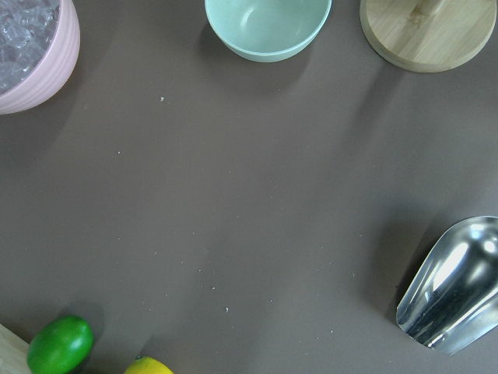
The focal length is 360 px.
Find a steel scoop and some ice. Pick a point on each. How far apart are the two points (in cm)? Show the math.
Steel scoop: pixel (448, 305), depth ≈ 36.2 cm
Ice: pixel (28, 21), depth ≈ 39.4 cm
Gap in the image plane ≈ 53.7 cm
Depth gap = 39.4 - 36.2 = 3.2 cm
Distance = √(gap in the image plane² + depth gap²) = √(53.7² + 3.2²) = 53.8 cm
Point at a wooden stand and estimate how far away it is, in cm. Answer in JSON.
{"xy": [421, 35], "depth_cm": 40.5}
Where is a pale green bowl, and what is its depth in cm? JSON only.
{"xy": [263, 30], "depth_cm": 42.9}
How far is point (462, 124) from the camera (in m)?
0.399
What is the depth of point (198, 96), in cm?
43.2
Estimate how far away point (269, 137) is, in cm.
41.7
